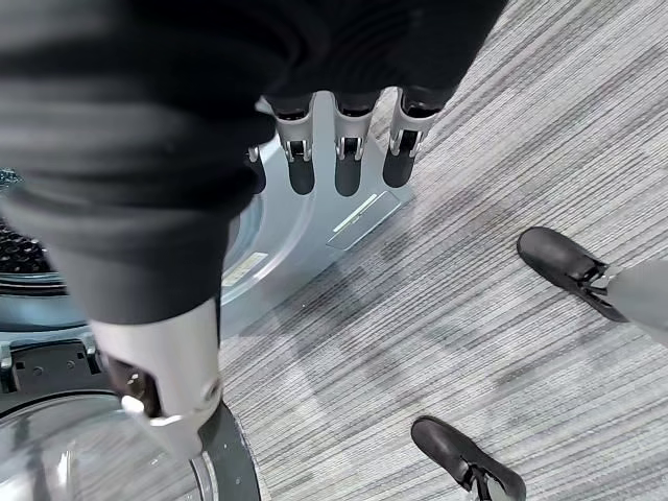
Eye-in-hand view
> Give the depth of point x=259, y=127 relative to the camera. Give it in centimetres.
6.1 centimetres
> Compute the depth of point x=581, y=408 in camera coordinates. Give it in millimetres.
494 millimetres
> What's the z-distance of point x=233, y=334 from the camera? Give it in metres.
0.736 metres
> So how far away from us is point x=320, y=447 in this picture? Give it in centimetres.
66.4 centimetres
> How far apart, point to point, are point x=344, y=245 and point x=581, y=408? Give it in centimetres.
44.3 centimetres
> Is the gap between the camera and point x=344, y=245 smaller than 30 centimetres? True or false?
false
